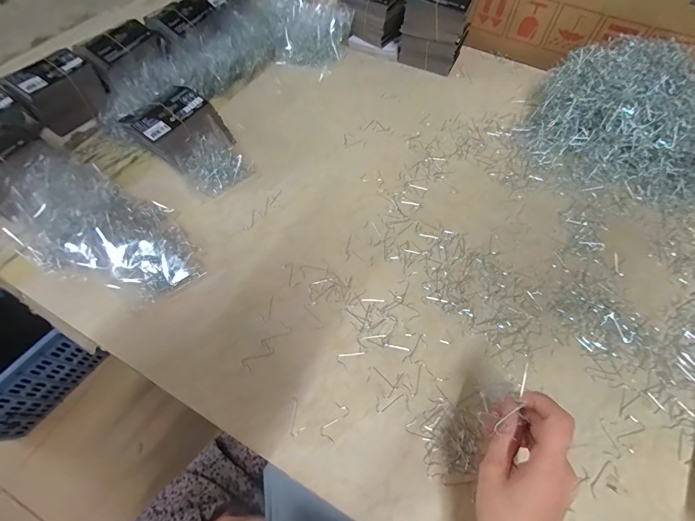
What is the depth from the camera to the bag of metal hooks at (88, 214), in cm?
43.1
